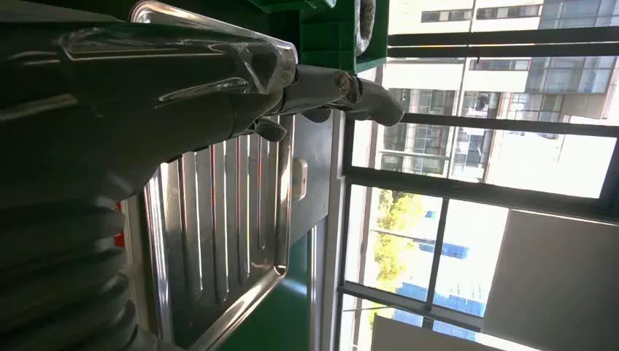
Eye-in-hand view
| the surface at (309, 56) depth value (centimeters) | 48.8 |
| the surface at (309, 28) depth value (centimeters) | 47.3 |
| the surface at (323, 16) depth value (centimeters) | 45.9 |
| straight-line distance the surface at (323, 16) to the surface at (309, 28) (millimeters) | 27 |
